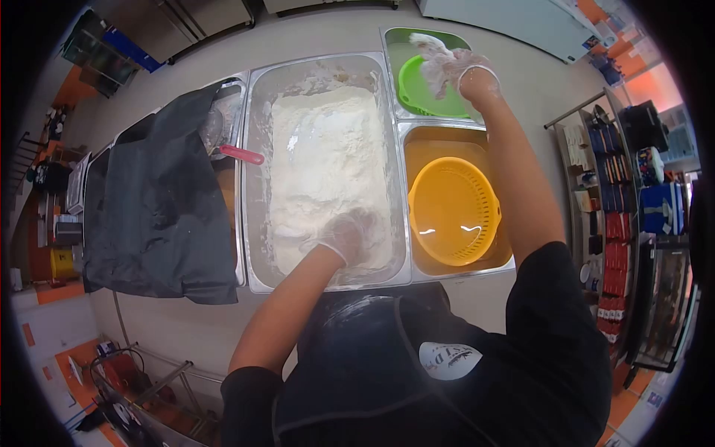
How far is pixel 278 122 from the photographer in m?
0.55

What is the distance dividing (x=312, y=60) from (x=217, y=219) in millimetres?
424

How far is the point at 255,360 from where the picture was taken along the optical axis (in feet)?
0.87

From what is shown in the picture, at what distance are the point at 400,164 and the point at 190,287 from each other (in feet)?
1.75

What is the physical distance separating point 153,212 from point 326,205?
1.505 feet

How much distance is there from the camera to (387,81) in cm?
42.2

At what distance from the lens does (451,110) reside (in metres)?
0.45

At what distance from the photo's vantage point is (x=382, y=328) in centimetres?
27.7

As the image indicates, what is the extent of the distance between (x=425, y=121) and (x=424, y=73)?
0.346ft

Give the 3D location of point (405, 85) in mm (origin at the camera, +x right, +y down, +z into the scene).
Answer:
(115, -348, 459)

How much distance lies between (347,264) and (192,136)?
0.42 m

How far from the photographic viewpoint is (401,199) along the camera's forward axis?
421 millimetres

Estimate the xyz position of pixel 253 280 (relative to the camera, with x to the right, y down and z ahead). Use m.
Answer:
(-0.208, 0.098, 0.419)

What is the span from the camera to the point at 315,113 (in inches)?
22.16

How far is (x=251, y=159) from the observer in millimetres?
409

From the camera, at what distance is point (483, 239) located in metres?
0.47

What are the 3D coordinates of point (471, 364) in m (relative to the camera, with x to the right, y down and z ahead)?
(0.116, 0.135, 0.185)

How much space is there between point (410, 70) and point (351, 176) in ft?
1.02
